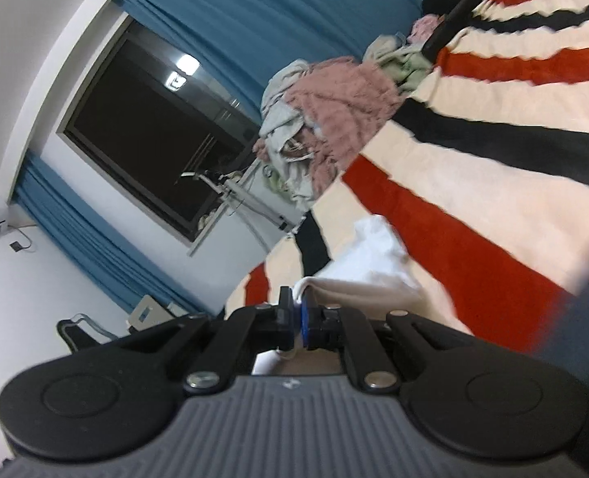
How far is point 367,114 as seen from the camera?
1.191m

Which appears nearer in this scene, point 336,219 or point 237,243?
point 336,219

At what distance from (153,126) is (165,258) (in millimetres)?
946

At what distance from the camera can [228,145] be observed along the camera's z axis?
6.357 feet

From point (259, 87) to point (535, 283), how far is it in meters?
1.766

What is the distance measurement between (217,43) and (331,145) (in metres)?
1.040

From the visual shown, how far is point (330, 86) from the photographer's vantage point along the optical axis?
3.936 feet

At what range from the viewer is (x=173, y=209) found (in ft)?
6.668

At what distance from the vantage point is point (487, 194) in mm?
326

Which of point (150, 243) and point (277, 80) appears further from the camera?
point (150, 243)

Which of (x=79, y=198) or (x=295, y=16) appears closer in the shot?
(x=295, y=16)

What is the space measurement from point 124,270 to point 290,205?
1270 millimetres

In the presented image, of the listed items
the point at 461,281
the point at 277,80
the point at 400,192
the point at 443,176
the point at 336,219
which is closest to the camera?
the point at 461,281

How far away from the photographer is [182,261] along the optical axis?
2.049 m

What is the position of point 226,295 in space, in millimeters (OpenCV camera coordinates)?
(-488, 412, 2124)

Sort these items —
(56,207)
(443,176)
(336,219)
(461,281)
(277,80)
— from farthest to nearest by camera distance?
1. (56,207)
2. (277,80)
3. (336,219)
4. (443,176)
5. (461,281)

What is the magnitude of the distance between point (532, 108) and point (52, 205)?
262.8 cm

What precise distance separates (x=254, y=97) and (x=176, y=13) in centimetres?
81.2

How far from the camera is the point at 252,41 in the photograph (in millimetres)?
1536

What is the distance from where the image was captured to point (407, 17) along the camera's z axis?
150.4 centimetres

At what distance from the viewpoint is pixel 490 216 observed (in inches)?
11.71

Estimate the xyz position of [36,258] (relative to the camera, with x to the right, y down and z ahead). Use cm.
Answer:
(-186.8, 17.8, 160.8)

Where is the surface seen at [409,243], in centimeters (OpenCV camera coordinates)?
(16.3, 0.7, 40.7)
